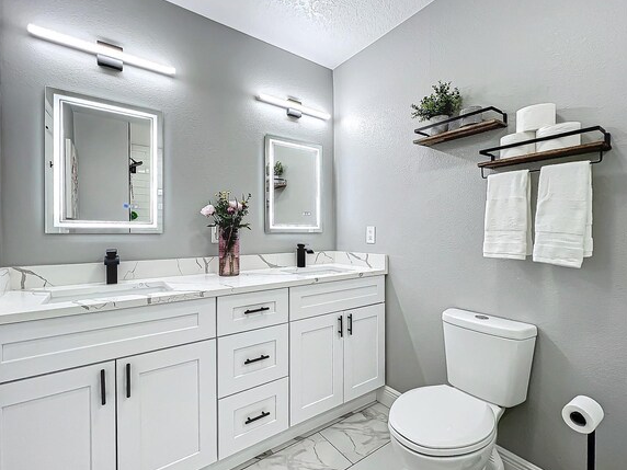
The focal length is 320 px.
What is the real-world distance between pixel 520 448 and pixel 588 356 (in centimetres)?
57

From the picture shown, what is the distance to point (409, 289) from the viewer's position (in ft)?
6.63

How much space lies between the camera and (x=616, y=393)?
1.21m

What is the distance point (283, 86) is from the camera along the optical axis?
2357mm

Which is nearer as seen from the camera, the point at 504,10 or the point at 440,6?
the point at 504,10

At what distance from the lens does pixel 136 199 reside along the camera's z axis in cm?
178

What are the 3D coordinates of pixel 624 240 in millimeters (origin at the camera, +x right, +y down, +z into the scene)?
(1155, 21, 1190)

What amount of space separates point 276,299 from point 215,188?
33.7 inches

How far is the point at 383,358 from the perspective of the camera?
217 centimetres

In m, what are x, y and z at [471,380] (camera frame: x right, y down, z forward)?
(0.74, 0.68, 1.50)

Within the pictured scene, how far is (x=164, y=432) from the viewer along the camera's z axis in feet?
4.33

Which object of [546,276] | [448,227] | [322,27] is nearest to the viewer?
[546,276]

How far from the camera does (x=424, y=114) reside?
69.9 inches

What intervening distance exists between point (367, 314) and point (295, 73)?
1.82 m

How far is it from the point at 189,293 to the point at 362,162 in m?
1.53

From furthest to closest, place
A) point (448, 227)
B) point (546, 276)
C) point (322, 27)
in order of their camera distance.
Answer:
point (322, 27), point (448, 227), point (546, 276)

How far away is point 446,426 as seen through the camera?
3.98ft

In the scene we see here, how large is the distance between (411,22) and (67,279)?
2.40 metres

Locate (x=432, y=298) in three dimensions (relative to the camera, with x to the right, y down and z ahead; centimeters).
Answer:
(70, 37, 188)

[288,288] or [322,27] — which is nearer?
[288,288]

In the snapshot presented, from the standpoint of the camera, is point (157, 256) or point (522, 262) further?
point (157, 256)

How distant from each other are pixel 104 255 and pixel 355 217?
5.26 ft

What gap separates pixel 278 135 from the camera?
2329 millimetres
